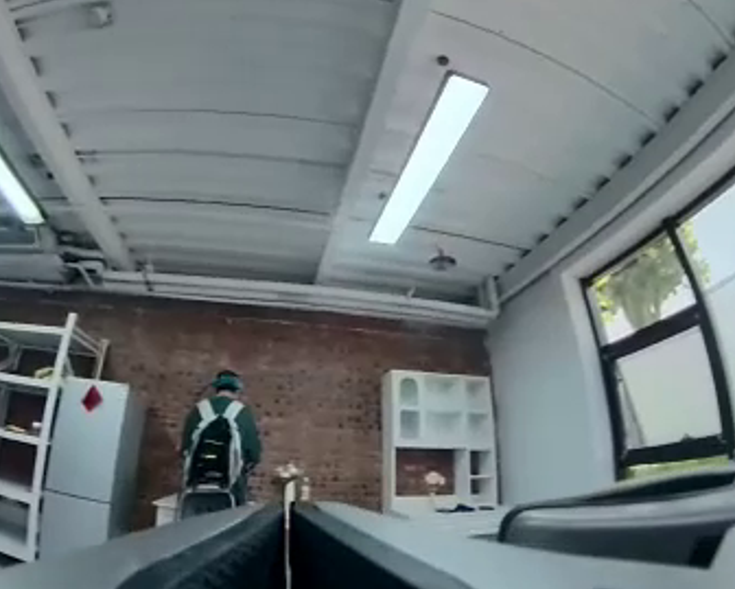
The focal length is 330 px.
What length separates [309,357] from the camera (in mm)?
2954

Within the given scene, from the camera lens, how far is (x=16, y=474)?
4.935 ft

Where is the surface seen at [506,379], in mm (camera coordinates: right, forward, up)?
(1421, 3265, -820)

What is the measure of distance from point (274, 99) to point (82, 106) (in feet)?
3.868

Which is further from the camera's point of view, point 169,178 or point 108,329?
point 108,329

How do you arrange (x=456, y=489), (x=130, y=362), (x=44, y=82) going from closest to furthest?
(x=44, y=82), (x=130, y=362), (x=456, y=489)

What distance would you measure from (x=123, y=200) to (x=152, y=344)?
4.299 ft

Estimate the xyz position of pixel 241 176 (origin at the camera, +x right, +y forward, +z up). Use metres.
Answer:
(-0.832, 2.130, 0.843)

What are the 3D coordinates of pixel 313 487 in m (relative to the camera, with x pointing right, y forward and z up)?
(-0.389, 2.430, -1.599)

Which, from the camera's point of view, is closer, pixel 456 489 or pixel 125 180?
pixel 125 180

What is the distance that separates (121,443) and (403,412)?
228.4 cm

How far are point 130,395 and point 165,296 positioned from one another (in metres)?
1.185

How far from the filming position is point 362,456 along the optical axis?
2.690 meters

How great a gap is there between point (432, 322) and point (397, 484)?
167.1cm

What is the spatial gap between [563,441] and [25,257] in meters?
5.010

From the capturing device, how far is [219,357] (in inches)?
105.75

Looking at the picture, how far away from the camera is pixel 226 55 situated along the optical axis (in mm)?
1410

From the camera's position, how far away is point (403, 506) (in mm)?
2406

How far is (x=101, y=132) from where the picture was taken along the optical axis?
1.588 metres

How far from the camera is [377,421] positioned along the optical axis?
2.885m

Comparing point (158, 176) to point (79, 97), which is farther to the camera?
point (158, 176)

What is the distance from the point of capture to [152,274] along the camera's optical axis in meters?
2.446

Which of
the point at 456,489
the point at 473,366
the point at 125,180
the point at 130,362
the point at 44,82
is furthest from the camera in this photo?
the point at 473,366
